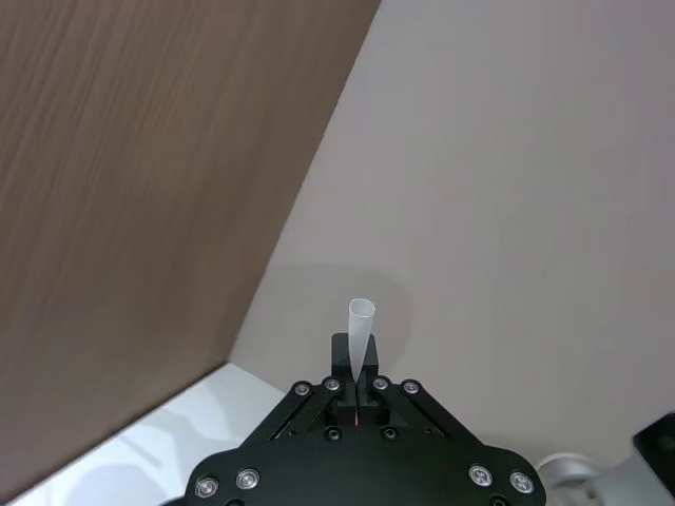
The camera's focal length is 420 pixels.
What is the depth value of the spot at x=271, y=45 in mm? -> Roughly 417 mm
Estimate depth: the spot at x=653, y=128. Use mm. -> Roughly 554 mm
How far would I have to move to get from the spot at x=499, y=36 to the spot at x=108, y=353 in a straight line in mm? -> Roughly 639 mm
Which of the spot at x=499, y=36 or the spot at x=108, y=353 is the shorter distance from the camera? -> The spot at x=108, y=353
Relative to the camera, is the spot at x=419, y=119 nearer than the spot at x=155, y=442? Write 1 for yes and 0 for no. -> 0
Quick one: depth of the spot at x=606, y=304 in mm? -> Roughly 597 mm
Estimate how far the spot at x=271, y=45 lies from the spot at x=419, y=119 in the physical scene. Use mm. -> Roughly 289 mm
